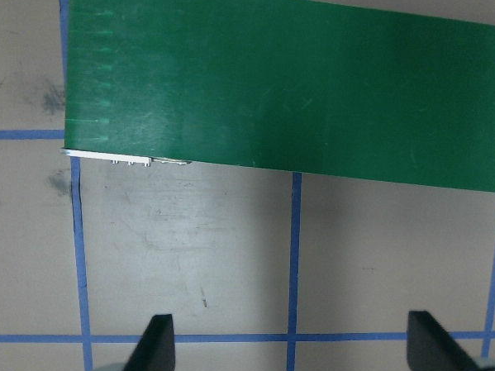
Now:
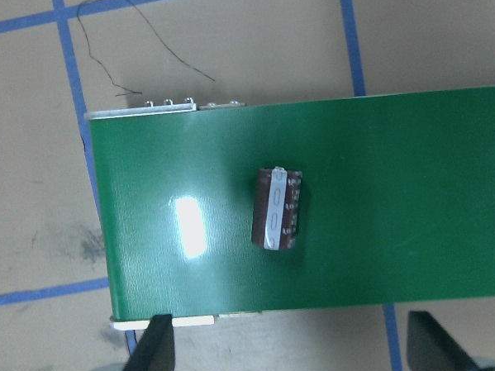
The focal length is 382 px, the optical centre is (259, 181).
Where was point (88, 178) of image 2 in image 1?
[59, 37]
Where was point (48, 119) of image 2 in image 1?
out of view
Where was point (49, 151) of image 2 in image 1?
[27, 6]
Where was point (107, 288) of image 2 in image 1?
[60, 140]
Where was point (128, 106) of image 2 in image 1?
out of view
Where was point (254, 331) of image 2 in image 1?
[183, 199]
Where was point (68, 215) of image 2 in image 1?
[36, 67]
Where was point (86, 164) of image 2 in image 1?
[60, 24]
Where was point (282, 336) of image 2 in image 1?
[206, 207]
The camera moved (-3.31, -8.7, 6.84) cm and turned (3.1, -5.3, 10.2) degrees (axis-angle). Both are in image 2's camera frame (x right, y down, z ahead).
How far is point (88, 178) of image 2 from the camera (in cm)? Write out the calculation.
Match in image 1: (59, 37)
Lens distortion: small
With the camera's turn undone = (59, 37) rotated by (-3.1, 5.3, -10.2) degrees = (86, 98)
Shift in y = 98 - 178 = -80 px
Pixels from centre = 98 - 181 = -83 px
Depth = (focal length * move down - pixels from centre * move ahead) / shift = (382 * (-8.7) - (-83) * 6.84) / (-80) = (-3323.4 - (-567.72)) / (-80) = -2755.68 / (-80) = 34.4 cm
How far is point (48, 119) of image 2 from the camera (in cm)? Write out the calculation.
Match in image 1: out of view, so can't triangulate
Depth ~ 34.1 cm
